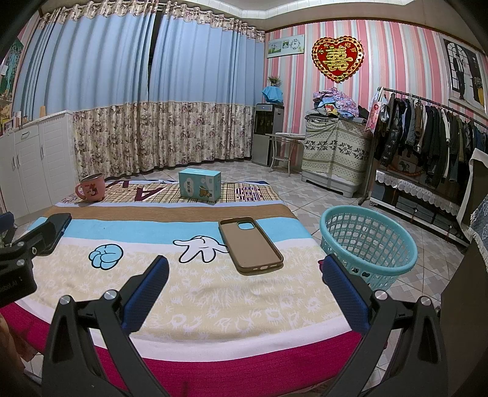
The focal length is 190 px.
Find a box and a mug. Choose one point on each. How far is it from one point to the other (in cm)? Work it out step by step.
Box: at (200, 185), depth ≈ 47.5 cm
Mug: at (91, 187), depth ≈ 39.2 cm
Difference in the image plane ≈ 30.8 cm
Depth difference = 47.5 - 39.2 = 8.3 cm
Distance = sqrt(difference in the image plane^2 + depth difference^2) = sqrt(30.8^2 + 8.3^2) = 31.9 cm
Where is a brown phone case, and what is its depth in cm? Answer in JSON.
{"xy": [250, 246], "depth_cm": 31.3}
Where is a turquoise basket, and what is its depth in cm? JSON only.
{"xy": [367, 247], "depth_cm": 43.7}
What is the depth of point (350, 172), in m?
1.855
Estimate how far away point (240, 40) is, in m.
2.306
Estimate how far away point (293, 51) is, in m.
2.307
